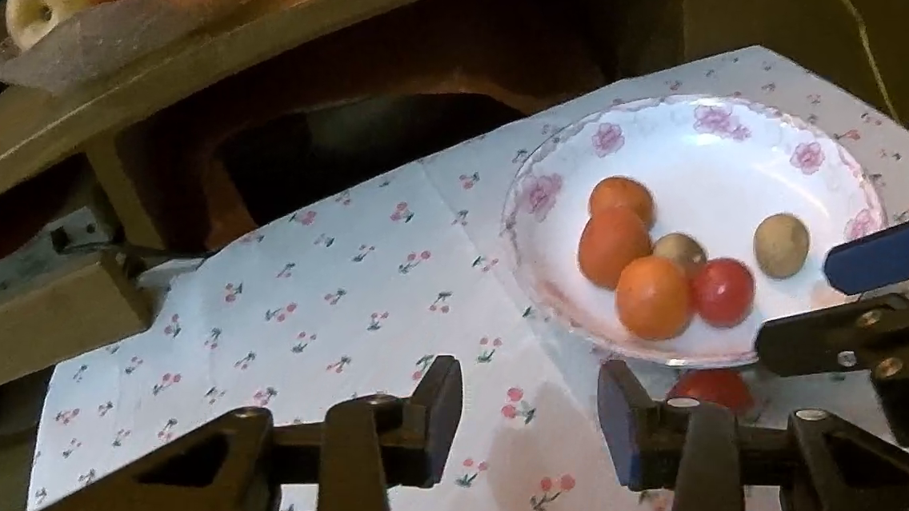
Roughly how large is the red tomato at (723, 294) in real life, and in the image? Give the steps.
Real size ≈ 2.8 cm
Opposite edges: (723, 258), (723, 327)
Size in pixels = 327 − 258 = 69 px
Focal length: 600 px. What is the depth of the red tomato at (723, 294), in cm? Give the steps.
Depth = focal length × real size ÷ size in pixels = 600 × 2.8 ÷ 69 = 24.3 cm
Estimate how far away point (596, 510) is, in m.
0.20
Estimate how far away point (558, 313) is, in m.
0.23
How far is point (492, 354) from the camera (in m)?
0.26
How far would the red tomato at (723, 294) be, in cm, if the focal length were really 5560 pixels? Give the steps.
Depth = focal length × real size ÷ size in pixels = 5560 × 2.8 ÷ 69 = 225.6 cm
